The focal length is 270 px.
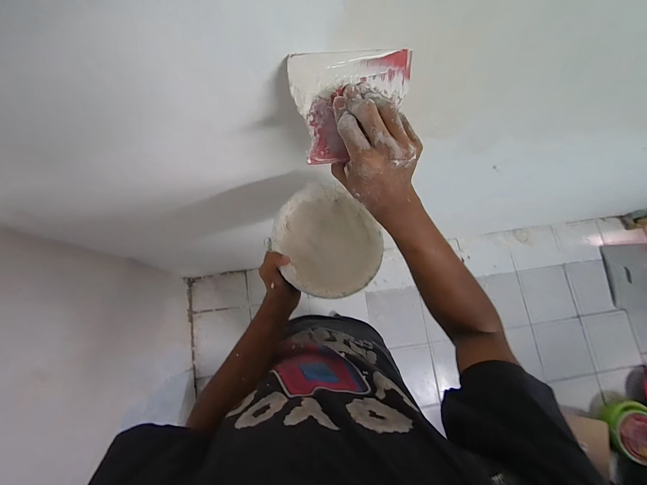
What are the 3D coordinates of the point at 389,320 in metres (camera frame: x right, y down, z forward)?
(0.334, 0.392, 1.382)

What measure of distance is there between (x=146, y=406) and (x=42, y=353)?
383 mm

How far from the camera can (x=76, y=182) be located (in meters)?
0.696

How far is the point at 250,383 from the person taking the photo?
1.351 feet

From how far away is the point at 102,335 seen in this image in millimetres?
824

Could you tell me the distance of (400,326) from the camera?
4.454ft

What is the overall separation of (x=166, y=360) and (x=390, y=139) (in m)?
1.152

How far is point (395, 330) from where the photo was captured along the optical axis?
4.481ft

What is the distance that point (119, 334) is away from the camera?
2.863ft

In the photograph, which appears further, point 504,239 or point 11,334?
point 504,239

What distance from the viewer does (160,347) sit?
1005 millimetres

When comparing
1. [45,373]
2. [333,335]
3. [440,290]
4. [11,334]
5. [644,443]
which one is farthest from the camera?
[644,443]

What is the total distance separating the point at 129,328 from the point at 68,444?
12.33 inches

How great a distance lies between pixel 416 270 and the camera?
359 millimetres

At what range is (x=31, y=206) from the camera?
60.5cm

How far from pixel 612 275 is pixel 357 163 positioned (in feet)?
6.381

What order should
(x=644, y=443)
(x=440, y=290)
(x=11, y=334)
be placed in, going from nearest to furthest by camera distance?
(x=440, y=290) < (x=11, y=334) < (x=644, y=443)

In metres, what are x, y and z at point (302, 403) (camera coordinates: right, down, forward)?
(-0.021, 0.164, 0.281)

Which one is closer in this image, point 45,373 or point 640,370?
point 45,373

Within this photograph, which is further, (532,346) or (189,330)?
(532,346)

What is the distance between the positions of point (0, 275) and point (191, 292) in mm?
770

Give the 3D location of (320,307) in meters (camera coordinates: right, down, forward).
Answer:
(-0.013, 0.323, 1.374)

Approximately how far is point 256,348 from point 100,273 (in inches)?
26.62
